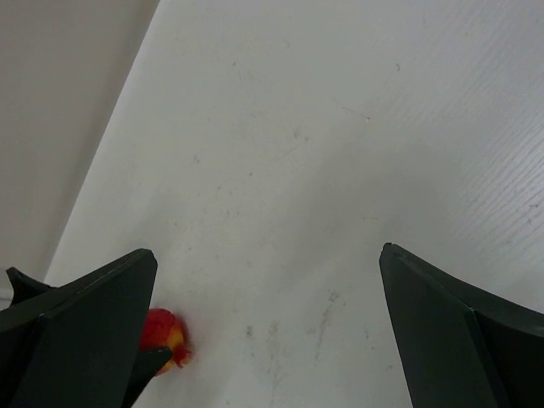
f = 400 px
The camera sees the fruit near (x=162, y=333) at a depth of 0.369 m.
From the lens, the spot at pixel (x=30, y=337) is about 0.079 m away.
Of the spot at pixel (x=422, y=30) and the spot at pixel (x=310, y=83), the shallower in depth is the spot at pixel (x=422, y=30).
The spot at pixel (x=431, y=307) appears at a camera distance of 0.096 m.
